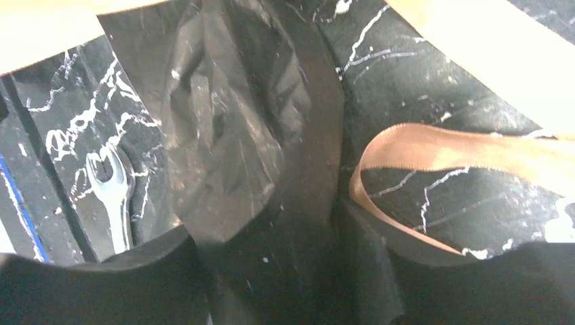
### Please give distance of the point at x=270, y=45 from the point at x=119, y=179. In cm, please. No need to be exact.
18

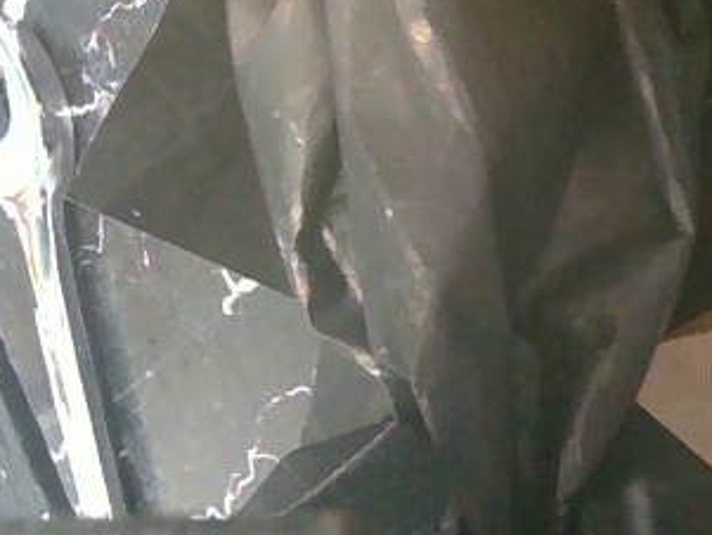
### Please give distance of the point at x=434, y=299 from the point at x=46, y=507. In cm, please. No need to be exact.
30

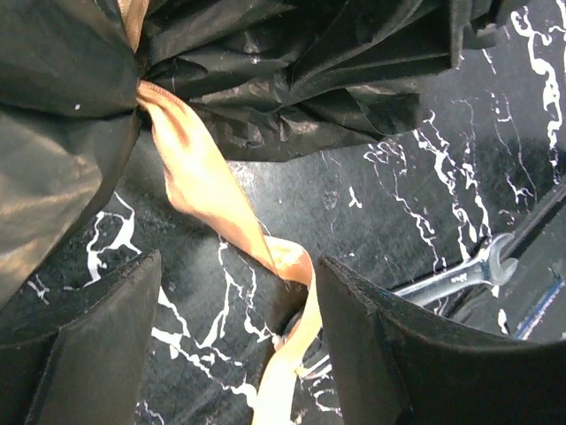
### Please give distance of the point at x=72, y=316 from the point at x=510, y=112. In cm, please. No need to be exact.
35

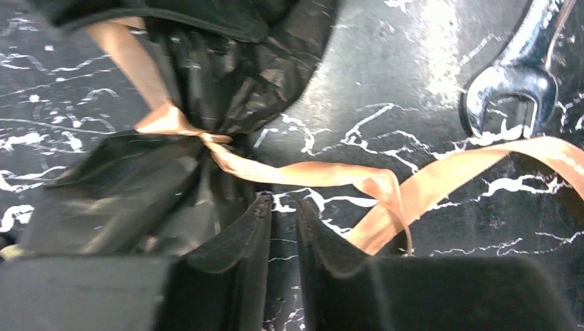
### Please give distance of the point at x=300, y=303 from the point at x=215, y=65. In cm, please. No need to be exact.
19

